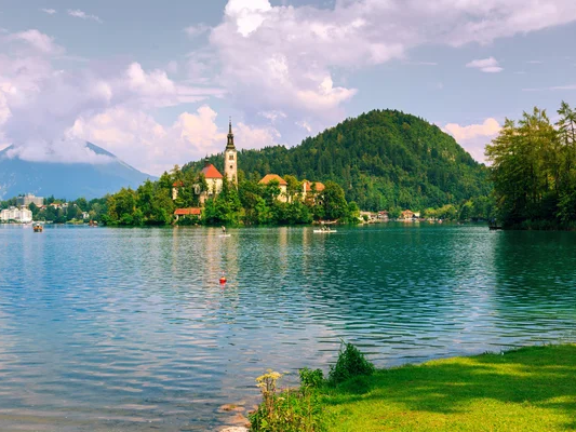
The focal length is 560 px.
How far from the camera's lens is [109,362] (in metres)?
21.1

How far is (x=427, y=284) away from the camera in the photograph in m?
41.0

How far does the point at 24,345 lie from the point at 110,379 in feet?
24.5

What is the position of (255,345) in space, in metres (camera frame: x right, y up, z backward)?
(-1.35, -5.38, -23.32)

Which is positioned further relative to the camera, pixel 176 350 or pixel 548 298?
pixel 548 298

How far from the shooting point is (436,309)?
3051 centimetres

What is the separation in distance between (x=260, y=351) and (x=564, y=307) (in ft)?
59.5

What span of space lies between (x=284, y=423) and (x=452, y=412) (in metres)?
3.85

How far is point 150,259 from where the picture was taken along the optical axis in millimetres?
67228

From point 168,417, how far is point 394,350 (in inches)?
387

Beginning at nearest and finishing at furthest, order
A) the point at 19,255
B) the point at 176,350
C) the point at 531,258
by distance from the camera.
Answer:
the point at 176,350 → the point at 531,258 → the point at 19,255

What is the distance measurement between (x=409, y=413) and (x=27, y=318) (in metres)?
24.5

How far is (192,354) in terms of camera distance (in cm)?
2195

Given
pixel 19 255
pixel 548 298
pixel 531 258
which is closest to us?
pixel 548 298

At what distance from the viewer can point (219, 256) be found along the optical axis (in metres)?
70.5

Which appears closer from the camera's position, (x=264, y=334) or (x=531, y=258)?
(x=264, y=334)

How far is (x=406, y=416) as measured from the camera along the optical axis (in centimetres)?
1226

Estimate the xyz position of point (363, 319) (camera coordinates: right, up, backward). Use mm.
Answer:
(3805, -5195, -28055)

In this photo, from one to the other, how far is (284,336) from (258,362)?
422 centimetres

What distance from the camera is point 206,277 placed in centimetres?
4862

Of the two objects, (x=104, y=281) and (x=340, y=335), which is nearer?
(x=340, y=335)

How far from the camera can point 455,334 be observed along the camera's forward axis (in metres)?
24.3

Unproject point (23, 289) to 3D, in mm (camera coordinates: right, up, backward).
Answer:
(-19619, -5498, -41986)
